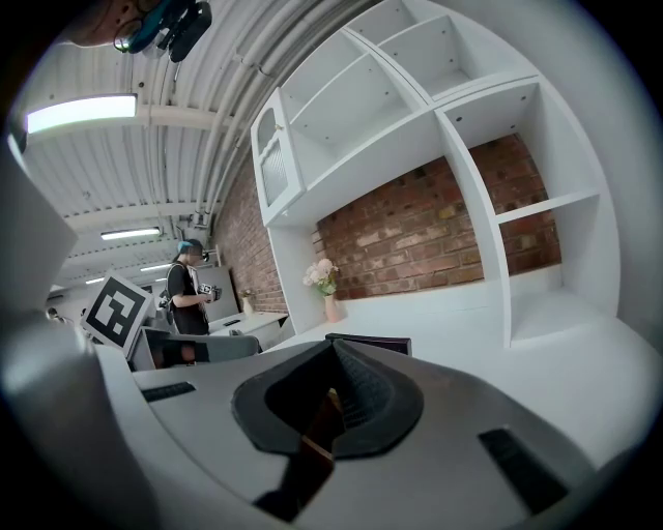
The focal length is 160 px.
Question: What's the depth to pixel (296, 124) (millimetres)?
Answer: 491 millimetres

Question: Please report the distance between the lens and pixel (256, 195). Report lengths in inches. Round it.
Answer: 54 inches

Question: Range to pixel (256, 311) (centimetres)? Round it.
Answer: 174 centimetres

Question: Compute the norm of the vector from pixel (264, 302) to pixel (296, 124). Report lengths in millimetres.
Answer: 1569 millimetres

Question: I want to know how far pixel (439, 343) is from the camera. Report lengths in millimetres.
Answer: 319 millimetres

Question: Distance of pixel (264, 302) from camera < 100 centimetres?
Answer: no

